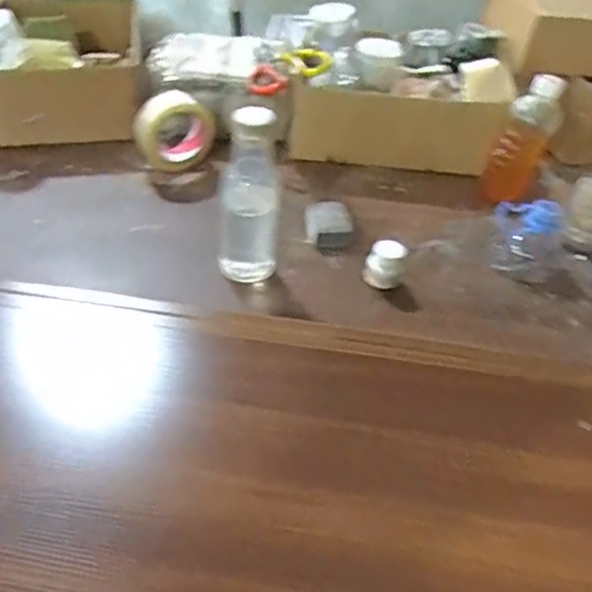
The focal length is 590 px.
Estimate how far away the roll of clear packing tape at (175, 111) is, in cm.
88.4
